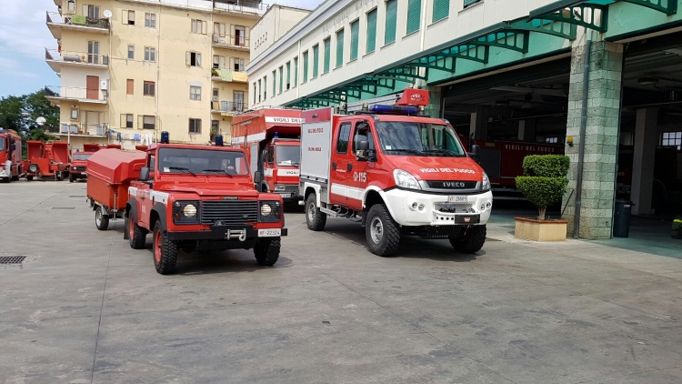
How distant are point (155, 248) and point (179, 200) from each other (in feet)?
3.72

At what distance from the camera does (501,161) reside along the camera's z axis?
22.6m

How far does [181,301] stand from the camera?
654 cm

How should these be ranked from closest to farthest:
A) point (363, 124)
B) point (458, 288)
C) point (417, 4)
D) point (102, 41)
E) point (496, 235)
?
point (458, 288) < point (363, 124) < point (496, 235) < point (417, 4) < point (102, 41)

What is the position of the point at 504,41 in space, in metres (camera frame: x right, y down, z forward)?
(4.52, -4.16, 15.32)

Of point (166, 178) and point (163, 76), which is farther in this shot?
point (163, 76)

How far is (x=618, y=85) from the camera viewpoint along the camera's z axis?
41.3 ft

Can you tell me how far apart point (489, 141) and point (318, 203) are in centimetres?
1183

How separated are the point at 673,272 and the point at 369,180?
5.34 meters

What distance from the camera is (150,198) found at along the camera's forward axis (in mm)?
8586

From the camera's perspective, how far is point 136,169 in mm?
11297

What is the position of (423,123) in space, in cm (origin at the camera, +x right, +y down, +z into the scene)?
(161, -134, 1084)

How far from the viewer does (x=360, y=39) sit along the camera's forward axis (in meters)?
25.2

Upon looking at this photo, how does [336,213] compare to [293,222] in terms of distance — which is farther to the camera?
[293,222]

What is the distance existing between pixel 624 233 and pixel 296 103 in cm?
1774

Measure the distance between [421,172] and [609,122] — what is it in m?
5.83

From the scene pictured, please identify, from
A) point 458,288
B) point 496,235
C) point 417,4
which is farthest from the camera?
point 417,4

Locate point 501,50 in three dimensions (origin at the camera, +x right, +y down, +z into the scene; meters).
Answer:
(4.53, -3.99, 15.63)

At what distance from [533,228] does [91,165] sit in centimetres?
1037

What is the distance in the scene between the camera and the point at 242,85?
60.5 m

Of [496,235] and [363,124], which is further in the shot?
[496,235]

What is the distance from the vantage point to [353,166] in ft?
36.6

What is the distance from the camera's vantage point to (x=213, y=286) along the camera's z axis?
24.2 feet
